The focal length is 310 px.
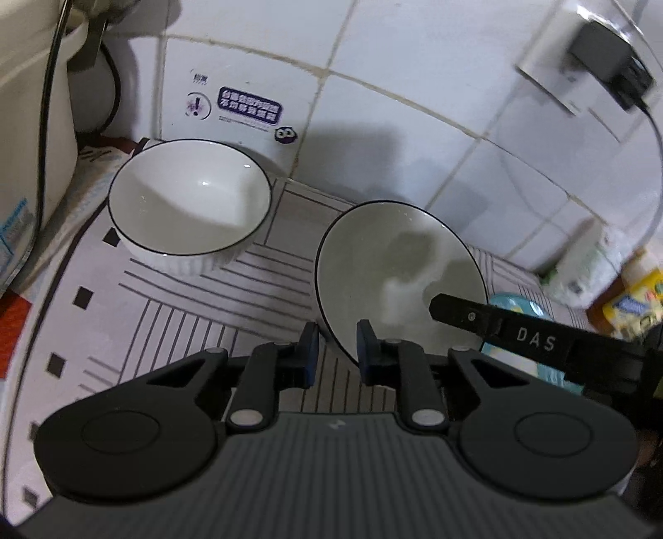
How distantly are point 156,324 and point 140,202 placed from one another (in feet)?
0.304

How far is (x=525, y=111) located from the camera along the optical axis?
0.221m

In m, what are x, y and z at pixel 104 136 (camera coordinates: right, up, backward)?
(-0.258, 0.136, -0.256)

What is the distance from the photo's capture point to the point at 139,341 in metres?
0.172

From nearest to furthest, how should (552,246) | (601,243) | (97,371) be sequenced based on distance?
(97,371), (601,243), (552,246)

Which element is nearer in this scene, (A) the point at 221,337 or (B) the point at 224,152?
(A) the point at 221,337

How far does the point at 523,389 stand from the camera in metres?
0.064

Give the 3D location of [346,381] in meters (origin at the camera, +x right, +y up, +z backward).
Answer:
(0.008, -0.088, -0.211)

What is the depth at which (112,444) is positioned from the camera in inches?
1.68

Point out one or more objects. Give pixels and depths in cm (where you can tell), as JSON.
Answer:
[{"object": "yellow box", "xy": [634, 307]}, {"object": "white appliance", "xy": [25, 125]}, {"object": "tiled wall", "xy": [414, 104], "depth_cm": 23.7}, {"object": "striped mat", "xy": [187, 315], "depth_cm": 19.6}, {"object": "wide white bowl", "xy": [398, 274]}]

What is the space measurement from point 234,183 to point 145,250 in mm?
101

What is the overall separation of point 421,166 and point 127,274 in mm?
276

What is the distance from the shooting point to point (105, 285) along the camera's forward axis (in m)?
0.180

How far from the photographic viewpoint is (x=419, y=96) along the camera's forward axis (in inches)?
9.10

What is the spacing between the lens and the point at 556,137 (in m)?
0.232

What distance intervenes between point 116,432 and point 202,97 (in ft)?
0.919

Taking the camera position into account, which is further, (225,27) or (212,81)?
(212,81)

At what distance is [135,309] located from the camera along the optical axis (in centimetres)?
18.3
